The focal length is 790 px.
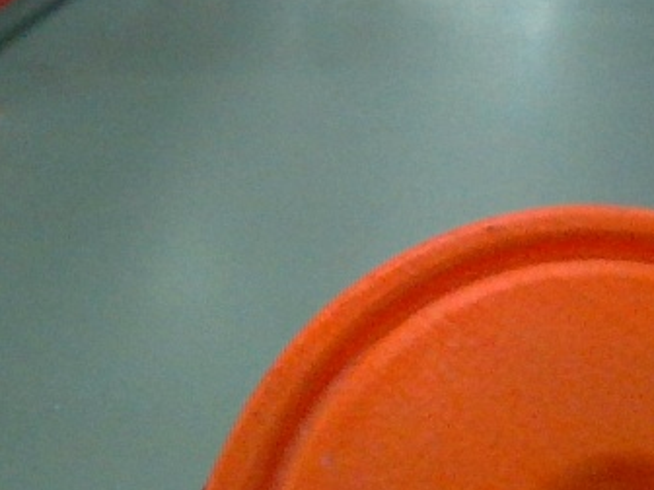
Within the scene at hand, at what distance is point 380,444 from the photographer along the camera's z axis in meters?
0.083

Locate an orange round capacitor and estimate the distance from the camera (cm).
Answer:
(627,436), 7.8 cm

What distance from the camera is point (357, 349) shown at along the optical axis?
0.084 meters

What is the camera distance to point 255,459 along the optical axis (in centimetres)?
8.5

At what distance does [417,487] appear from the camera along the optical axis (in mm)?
81

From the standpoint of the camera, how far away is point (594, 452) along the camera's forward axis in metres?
0.079

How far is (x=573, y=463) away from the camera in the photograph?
0.079m
